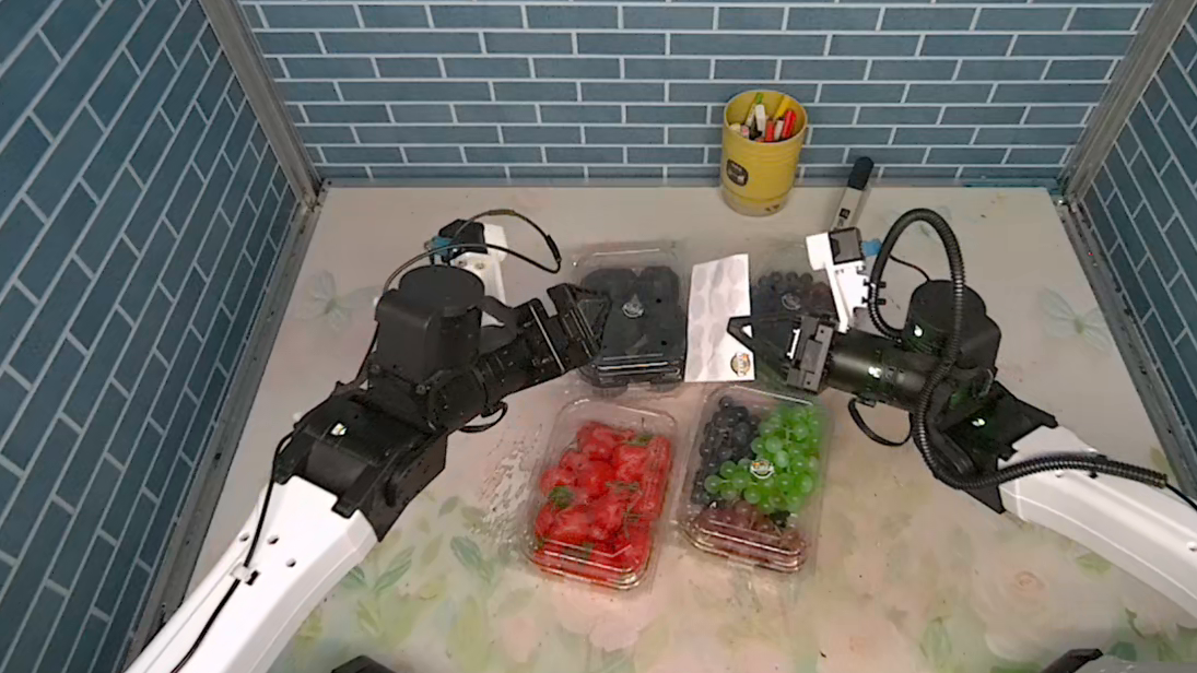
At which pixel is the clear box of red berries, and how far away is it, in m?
(600, 482), 0.870 m
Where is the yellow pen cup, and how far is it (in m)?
(765, 139), 1.094 m
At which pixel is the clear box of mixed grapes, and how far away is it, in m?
(759, 464), 0.851 m
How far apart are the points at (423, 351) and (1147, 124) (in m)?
1.034
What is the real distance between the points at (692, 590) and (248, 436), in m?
0.553
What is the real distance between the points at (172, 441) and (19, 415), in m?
0.239
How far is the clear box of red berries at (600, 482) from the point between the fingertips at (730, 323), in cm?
25.0
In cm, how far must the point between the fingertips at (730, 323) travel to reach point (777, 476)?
20.3
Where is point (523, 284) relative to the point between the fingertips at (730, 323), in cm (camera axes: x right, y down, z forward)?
-17.6, -4.1, -10.8
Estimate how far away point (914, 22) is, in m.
1.063
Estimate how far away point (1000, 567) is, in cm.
87.4
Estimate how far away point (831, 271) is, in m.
0.709
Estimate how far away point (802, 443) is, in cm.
89.3
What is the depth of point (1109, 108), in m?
1.151
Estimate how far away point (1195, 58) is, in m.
1.007
